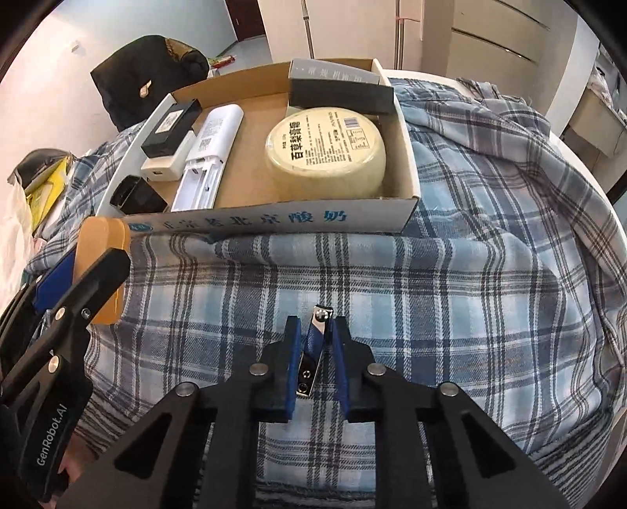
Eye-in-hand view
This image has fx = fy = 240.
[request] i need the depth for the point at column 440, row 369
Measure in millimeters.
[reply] 111
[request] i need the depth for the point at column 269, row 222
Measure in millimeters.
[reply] 135
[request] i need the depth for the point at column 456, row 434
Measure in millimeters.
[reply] 43
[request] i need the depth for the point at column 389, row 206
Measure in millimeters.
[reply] 116
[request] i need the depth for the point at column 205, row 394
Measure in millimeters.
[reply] 64
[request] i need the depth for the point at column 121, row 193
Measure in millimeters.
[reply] 138
